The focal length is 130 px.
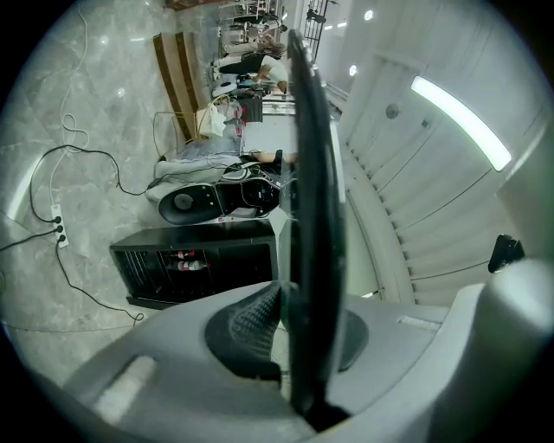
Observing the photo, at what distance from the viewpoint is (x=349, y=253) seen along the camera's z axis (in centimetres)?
181.6

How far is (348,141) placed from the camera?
2.464 meters

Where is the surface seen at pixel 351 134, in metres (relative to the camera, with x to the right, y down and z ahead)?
(1.563, -1.781, 2.313)

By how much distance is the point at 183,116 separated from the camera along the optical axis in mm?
1134

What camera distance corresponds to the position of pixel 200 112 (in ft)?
3.006

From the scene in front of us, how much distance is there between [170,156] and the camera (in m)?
1.113

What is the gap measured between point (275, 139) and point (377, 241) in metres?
2.646

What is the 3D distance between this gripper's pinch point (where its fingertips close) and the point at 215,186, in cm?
75.9

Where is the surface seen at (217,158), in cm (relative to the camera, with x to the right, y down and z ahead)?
(-39.0, -37.7, 75.3)

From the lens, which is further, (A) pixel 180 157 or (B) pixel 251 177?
(A) pixel 180 157

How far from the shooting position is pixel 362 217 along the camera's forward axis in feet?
6.679

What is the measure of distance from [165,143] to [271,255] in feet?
5.190

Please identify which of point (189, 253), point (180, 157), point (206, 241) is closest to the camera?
point (206, 241)

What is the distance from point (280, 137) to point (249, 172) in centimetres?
233.6

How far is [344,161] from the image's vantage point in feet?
7.711

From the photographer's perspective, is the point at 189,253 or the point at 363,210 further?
the point at 363,210

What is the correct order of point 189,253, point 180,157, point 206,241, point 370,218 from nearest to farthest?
point 206,241 → point 189,253 → point 180,157 → point 370,218

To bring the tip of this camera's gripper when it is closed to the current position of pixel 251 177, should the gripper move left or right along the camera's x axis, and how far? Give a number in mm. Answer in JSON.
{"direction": "left", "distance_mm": 159}

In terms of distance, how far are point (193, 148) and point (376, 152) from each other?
110.42 inches

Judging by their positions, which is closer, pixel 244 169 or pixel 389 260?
pixel 244 169

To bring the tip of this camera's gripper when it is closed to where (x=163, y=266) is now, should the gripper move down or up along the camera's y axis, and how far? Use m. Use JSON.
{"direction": "down", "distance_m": 0.258}

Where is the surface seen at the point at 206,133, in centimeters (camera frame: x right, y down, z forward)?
(-66.4, -77.3, 99.3)

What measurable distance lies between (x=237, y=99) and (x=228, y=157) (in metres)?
2.074

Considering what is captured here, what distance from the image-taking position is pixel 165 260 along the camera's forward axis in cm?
65.1

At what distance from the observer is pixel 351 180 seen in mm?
2160

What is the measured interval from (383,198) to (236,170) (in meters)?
2.290

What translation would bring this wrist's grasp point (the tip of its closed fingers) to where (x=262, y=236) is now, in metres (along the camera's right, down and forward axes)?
(-0.080, 0.033, 0.473)
